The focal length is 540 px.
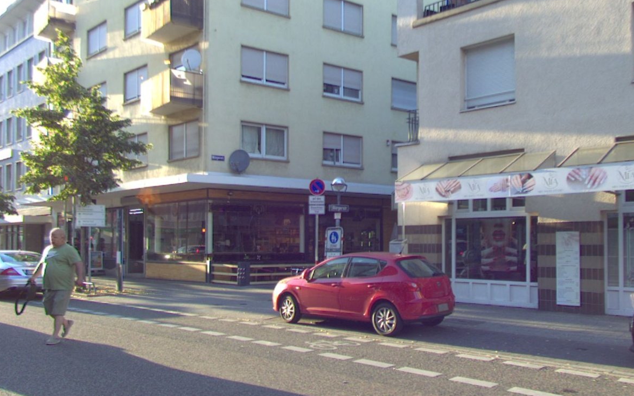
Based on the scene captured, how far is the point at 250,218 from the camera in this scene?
89.4 feet

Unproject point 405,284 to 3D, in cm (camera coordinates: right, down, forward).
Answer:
(153, 145, 913)

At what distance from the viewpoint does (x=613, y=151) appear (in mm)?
11261

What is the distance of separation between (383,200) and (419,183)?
12.7m

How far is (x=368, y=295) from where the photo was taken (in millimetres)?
9546

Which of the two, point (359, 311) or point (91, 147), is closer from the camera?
point (359, 311)

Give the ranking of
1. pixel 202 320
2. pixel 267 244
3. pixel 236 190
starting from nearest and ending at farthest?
pixel 202 320
pixel 236 190
pixel 267 244

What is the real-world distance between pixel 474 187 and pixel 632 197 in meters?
3.24

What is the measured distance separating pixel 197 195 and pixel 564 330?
15271 millimetres

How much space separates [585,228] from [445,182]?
10.4 feet

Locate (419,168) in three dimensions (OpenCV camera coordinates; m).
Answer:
(2.78, -0.78, 14.45)

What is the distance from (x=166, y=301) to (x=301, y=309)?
6.51 m

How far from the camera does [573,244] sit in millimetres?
11698

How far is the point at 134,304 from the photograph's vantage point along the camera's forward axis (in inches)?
599

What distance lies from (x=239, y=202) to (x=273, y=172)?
248 centimetres

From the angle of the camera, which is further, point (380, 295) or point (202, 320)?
point (202, 320)

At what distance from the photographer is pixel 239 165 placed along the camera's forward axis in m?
21.5

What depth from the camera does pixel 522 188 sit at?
443 inches

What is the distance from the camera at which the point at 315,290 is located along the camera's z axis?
1042 centimetres

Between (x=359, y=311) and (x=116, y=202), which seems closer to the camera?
(x=359, y=311)

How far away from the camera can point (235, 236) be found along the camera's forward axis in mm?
26915

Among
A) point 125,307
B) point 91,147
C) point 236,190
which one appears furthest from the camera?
point 236,190

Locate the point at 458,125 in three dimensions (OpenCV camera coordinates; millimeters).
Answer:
(3663, -1799, 13854)
